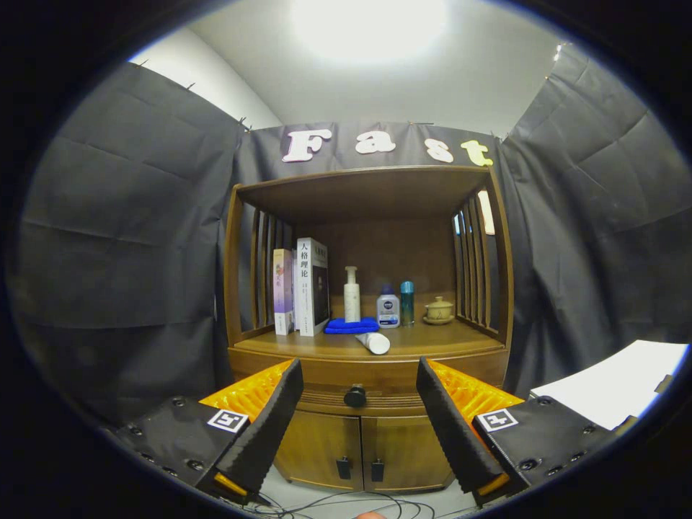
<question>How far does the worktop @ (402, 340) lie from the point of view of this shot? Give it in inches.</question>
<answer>About 18.4 in.</answer>
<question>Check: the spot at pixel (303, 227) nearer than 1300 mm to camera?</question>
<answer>Yep.</answer>
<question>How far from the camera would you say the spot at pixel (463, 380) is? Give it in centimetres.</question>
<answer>About 10.0 cm.</answer>
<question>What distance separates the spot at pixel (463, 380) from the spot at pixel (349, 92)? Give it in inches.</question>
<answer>About 104.5 in.</answer>
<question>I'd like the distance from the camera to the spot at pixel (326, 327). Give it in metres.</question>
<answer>About 0.570 m.</answer>
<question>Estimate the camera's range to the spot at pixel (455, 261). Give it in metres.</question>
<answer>About 0.700 m.</answer>
